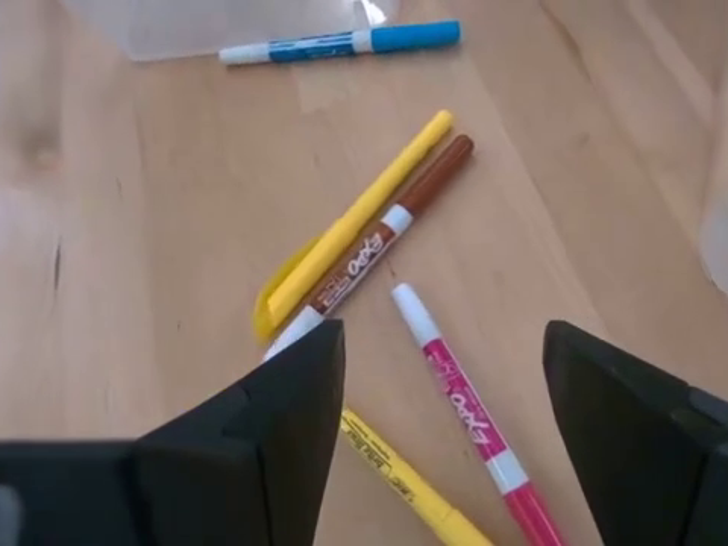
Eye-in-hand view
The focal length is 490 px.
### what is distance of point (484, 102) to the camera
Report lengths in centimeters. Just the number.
24.1

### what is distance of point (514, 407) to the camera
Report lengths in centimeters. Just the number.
18.6

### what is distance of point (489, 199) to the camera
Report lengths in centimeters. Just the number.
22.1

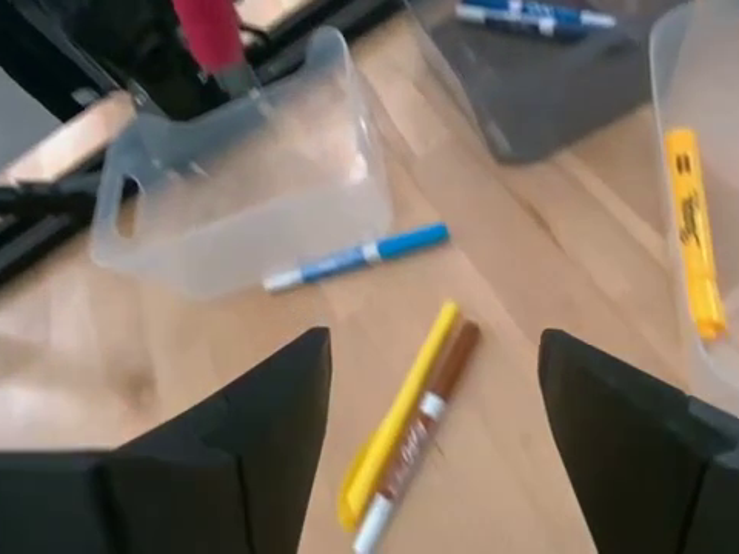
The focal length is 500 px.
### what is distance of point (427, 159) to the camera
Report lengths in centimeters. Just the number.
36.3

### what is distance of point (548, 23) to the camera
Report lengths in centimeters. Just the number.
35.7

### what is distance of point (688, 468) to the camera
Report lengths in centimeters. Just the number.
5.9

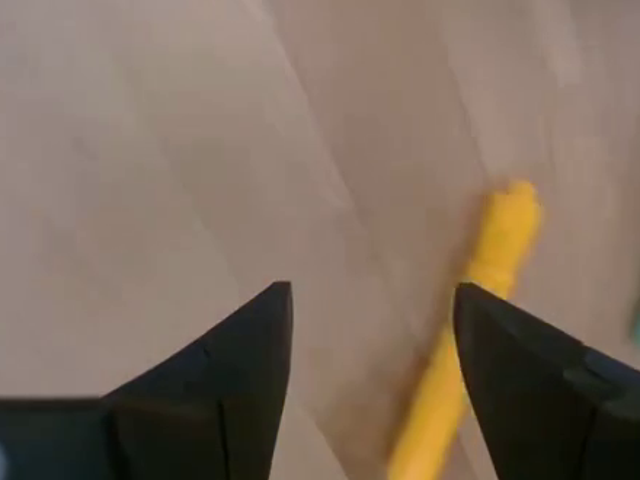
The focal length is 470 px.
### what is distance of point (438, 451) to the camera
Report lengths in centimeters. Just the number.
17.0

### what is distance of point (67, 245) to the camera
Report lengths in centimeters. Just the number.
14.8

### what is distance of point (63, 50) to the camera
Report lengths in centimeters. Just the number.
13.5

